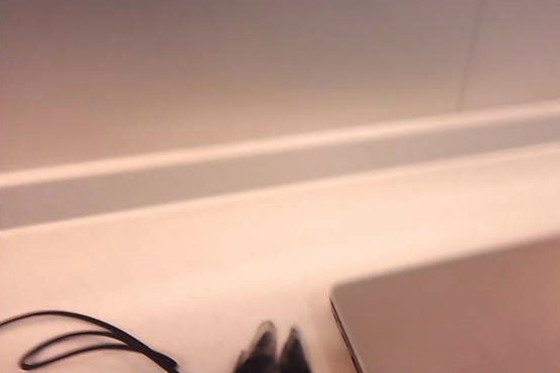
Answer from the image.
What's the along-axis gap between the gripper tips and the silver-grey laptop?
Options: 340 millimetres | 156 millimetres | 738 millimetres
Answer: 156 millimetres
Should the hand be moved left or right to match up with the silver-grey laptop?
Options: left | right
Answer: right
